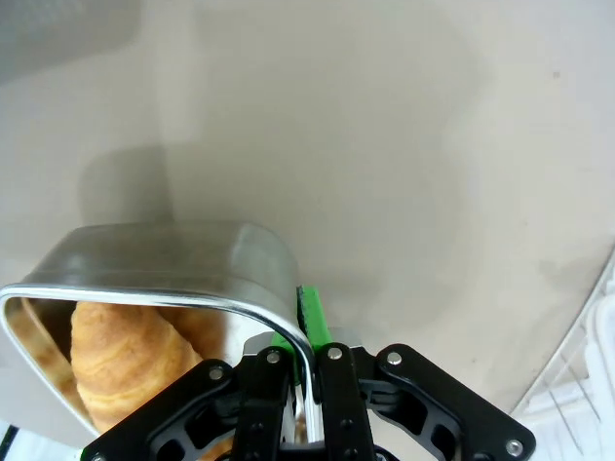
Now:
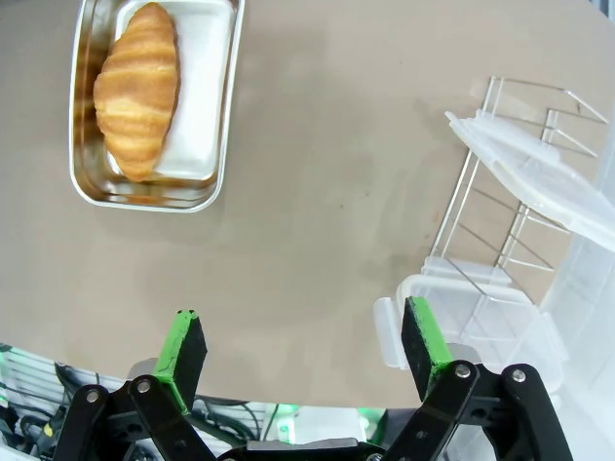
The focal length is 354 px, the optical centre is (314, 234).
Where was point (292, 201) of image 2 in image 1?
hidden
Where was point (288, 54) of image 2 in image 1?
[347, 253]
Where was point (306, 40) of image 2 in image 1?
[374, 228]
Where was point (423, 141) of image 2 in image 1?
[540, 303]
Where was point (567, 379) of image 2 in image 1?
out of view
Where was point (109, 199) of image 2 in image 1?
hidden
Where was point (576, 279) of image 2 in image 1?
out of view
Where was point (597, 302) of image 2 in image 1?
out of view
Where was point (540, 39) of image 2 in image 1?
out of view
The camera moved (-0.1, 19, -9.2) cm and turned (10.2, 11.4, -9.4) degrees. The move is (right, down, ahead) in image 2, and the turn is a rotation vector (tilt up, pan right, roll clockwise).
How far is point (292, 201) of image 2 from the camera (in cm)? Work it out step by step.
Same point in image 1: hidden, so can't triangulate
Estimated depth ≈ 31.4 cm
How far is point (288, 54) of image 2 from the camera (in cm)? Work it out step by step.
Same point in image 1: (347, 253)
Lens distortion: too large to triangulate
Estimated depth ≈ 26.6 cm
